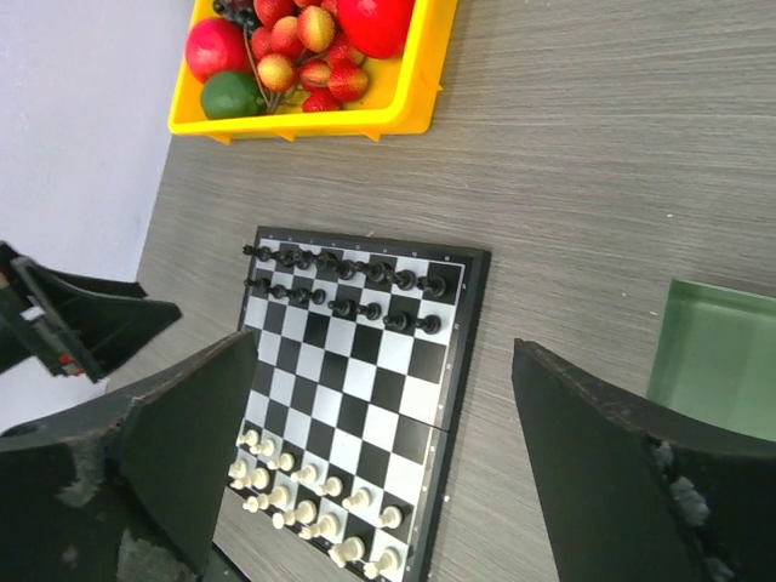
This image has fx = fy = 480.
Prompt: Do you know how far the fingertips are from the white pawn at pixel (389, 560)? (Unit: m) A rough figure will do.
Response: approximately 0.29 m

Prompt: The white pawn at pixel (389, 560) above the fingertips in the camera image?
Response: no

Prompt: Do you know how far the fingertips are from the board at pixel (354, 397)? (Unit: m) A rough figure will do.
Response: approximately 0.28 m

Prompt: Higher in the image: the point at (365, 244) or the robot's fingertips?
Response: the point at (365, 244)

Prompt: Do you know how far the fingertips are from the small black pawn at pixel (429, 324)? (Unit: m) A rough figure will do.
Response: approximately 0.23 m

